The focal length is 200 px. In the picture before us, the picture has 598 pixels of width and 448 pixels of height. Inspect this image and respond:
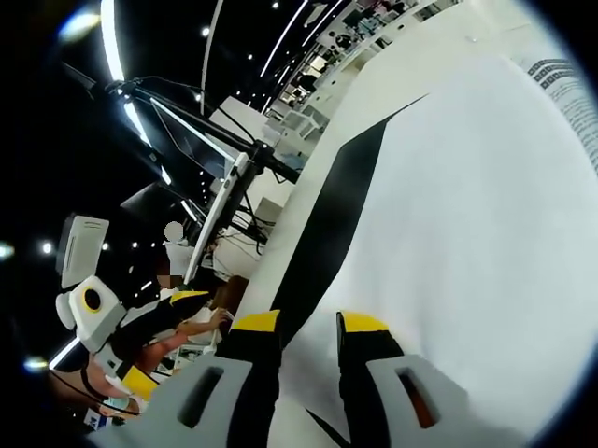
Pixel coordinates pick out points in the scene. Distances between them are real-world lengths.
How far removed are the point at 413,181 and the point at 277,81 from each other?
5.593 meters

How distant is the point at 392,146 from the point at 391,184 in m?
0.057

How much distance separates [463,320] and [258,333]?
91mm

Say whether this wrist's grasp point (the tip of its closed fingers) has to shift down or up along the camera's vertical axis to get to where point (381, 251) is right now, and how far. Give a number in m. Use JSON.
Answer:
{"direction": "up", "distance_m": 0.046}

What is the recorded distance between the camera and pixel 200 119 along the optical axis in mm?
411

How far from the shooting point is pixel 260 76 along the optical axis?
3958 millimetres

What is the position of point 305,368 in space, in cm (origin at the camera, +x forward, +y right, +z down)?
(12.4, -0.1, 10.7)

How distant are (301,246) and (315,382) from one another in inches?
6.42

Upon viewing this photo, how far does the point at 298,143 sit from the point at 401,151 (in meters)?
3.391

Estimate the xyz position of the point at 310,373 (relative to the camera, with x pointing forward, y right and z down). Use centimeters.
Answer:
(11.6, 0.3, 10.7)

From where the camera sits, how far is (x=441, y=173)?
10.5 cm

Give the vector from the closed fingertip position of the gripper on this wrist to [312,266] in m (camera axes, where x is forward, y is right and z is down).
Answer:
(0.073, 0.002, -0.023)

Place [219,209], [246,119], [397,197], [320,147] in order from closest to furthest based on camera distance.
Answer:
1. [397,197]
2. [219,209]
3. [320,147]
4. [246,119]

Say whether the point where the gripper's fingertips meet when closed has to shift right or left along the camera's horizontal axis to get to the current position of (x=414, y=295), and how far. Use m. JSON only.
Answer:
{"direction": "right", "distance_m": 0.051}

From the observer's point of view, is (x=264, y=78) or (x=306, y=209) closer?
(x=306, y=209)

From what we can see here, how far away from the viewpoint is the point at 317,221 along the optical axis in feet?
0.798

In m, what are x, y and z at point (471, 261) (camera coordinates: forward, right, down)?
(0.066, 0.075, 0.015)

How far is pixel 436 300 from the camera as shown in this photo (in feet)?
0.242

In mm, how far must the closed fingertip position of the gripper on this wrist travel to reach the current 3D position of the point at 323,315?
20

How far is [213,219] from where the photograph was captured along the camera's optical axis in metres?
0.322

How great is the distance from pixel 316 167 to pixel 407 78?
0.246 meters

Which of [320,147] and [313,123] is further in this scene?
[313,123]

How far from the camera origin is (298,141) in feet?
10.506

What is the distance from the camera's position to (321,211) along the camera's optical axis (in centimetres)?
24.7

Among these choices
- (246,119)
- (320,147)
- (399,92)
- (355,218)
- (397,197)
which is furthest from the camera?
(246,119)

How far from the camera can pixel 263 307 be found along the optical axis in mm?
252

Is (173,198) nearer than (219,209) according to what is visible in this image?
No
